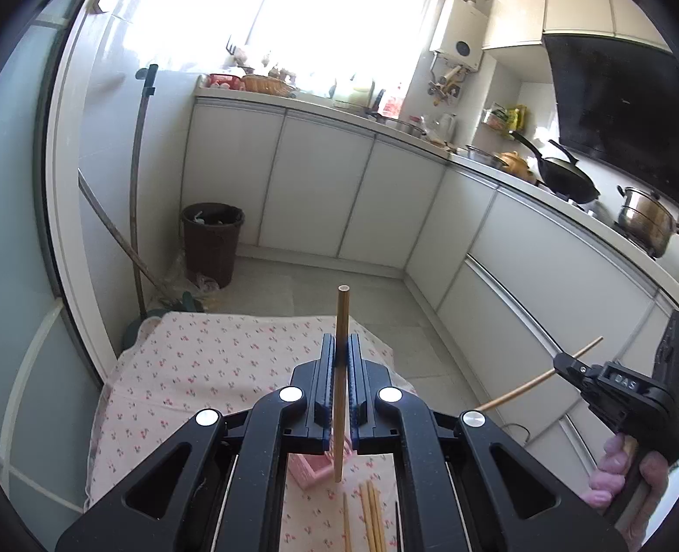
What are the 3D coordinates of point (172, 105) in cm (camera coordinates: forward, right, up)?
(63.9, -56.8, 57.7)

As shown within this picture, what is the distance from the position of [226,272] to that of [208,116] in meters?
0.663

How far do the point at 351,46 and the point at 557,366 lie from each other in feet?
6.262

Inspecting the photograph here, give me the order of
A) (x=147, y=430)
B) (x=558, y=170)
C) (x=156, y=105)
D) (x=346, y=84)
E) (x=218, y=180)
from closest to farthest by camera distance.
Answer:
(x=147, y=430) < (x=156, y=105) < (x=558, y=170) < (x=218, y=180) < (x=346, y=84)

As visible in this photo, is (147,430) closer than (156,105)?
Yes

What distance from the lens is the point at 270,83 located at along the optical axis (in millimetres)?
931

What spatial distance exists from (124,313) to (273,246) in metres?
0.783

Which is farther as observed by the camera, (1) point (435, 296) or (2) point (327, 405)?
(1) point (435, 296)

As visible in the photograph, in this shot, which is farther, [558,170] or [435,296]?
[435,296]

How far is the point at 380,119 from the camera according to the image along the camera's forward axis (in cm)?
124.1

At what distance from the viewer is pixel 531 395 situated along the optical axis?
0.623m

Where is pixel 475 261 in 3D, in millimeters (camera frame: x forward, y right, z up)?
(982, 545, 60)

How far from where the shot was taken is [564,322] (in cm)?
57.1

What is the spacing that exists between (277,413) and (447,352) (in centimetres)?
119.4

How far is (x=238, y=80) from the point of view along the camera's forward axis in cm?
89.7

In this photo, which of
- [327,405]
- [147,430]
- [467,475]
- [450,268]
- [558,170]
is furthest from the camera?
[450,268]

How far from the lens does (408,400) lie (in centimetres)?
7.6

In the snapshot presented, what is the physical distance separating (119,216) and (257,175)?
2.123 ft

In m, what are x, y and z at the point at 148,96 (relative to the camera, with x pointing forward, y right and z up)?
(0.338, -0.382, 0.356)

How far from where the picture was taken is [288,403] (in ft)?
0.244

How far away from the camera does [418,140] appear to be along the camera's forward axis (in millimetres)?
1094

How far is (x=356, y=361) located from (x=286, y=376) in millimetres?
430

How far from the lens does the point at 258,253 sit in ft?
4.186
